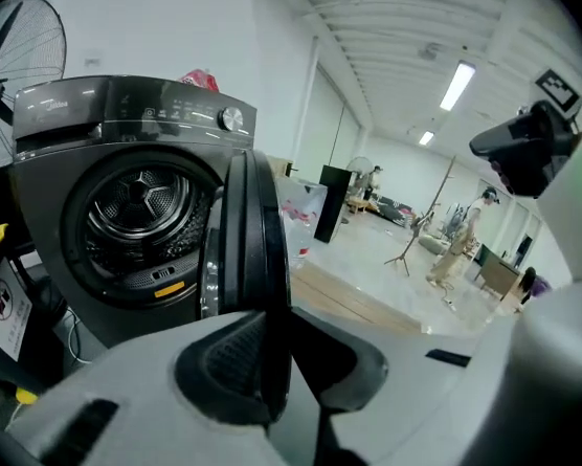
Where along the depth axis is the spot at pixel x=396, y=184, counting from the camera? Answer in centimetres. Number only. 465.8
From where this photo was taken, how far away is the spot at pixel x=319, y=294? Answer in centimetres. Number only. 124.2
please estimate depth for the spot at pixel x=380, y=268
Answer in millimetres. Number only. 2030
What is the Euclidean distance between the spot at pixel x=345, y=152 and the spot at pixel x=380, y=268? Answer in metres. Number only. 3.341
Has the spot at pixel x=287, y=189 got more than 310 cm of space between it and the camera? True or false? False
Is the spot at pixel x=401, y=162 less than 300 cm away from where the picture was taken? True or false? False
